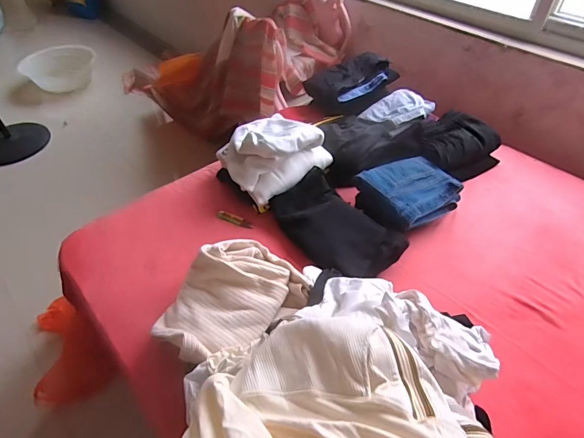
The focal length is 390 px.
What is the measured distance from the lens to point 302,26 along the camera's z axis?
6.064 feet

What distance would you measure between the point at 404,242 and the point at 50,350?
144.2cm

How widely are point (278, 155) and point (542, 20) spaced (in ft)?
3.39

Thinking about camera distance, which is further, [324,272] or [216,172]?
[216,172]

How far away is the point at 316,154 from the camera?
3.842ft

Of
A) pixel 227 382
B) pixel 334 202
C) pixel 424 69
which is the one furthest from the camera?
pixel 424 69

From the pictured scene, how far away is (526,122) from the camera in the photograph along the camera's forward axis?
1421 mm

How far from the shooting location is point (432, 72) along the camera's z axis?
5.302 feet

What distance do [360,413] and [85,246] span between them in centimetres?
91.5

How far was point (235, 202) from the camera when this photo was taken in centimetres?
119.5

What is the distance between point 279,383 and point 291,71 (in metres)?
1.43

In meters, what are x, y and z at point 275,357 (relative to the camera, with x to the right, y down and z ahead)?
(-0.024, 0.203, 0.572)

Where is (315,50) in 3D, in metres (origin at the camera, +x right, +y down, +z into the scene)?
(0.108, -0.768, 1.773)

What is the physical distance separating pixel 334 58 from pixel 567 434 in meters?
1.61

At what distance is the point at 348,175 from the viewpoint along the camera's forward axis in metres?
1.24

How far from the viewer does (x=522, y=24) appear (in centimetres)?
136.1

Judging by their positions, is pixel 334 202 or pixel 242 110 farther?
pixel 242 110

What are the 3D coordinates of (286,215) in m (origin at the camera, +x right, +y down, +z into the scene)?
(-0.016, -0.009, 1.067)

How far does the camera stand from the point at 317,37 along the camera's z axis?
1836 millimetres

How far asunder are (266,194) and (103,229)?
497 mm

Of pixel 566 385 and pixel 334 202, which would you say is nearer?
pixel 566 385

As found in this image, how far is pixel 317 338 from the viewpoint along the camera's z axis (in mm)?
554

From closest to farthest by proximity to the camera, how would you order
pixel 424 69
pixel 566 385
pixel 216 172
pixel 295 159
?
pixel 566 385
pixel 295 159
pixel 216 172
pixel 424 69
